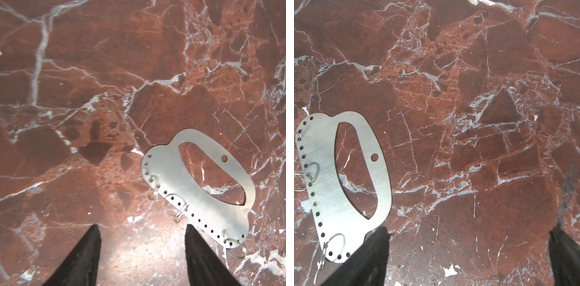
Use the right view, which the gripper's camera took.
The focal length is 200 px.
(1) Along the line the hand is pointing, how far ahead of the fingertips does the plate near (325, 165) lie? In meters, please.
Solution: Still 0.110 meters.
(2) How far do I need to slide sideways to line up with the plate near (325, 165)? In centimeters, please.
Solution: Estimate: 15.0 centimeters to the left.
